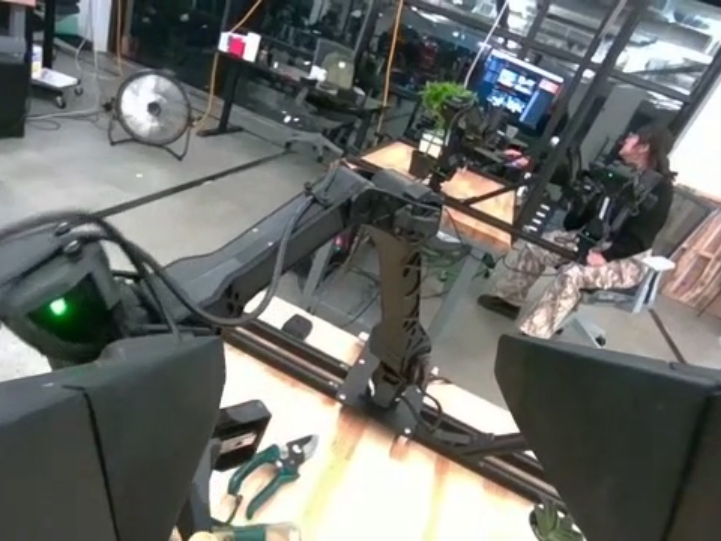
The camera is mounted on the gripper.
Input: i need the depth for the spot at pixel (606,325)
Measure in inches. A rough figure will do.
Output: About 142 inches
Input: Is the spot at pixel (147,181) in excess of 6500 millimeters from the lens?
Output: No
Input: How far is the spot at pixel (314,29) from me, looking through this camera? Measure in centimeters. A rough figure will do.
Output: About 442 centimeters
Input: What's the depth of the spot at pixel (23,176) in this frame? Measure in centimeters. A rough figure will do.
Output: About 266 centimeters
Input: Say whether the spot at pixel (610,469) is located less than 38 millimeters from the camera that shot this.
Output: No
